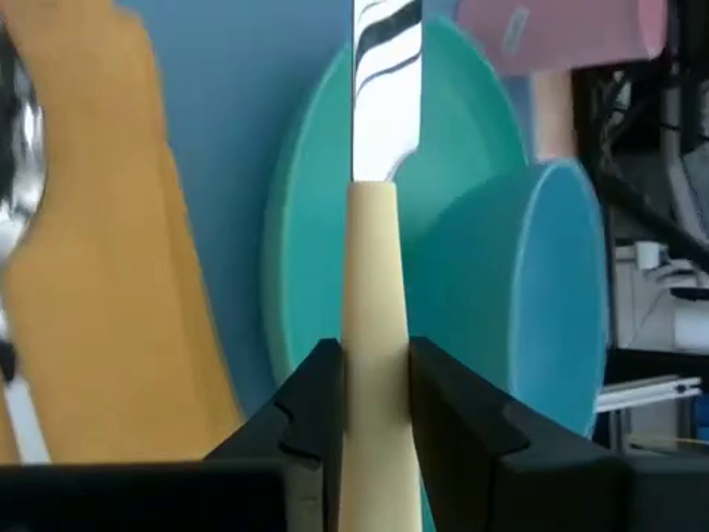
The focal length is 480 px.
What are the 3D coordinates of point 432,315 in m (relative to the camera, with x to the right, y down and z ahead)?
(0.031, 0.020, 0.197)

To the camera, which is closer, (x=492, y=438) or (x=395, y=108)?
(x=492, y=438)

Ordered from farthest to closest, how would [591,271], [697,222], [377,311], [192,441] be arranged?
1. [697,222]
2. [591,271]
3. [192,441]
4. [377,311]

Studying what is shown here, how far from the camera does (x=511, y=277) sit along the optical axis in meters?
0.175

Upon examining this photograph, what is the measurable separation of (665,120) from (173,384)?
0.827m

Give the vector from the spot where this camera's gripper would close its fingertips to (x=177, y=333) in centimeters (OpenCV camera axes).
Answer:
(-6.1, 0.2, 4.3)

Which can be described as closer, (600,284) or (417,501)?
(417,501)

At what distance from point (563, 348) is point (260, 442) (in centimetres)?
25.2

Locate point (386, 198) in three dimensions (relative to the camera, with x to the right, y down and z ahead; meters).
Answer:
(0.007, -0.014, 0.103)

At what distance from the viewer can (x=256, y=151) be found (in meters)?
0.186

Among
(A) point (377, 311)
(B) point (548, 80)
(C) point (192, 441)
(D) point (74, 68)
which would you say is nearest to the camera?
(A) point (377, 311)

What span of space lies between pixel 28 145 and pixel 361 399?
0.105 meters

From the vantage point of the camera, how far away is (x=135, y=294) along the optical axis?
14.1 cm

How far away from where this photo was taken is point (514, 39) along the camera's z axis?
30.1 centimetres

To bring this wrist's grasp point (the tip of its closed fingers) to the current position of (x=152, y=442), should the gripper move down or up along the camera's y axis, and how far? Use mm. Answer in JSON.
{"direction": "down", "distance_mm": 35}

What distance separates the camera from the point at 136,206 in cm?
13.9

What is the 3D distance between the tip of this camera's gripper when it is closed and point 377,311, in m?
0.015

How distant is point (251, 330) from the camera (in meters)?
0.181

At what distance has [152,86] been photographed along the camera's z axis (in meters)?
0.145

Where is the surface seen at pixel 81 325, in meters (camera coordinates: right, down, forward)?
(-0.077, 0.017, 0.129)

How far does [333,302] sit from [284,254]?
61 millimetres

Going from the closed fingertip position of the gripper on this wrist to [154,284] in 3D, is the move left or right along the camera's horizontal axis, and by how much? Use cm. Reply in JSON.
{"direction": "left", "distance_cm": 6.6}

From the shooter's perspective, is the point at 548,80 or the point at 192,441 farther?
the point at 548,80

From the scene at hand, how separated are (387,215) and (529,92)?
13.27 inches

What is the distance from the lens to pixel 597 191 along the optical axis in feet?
1.911

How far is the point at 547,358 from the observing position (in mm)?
272

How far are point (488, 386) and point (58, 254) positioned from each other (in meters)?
0.113
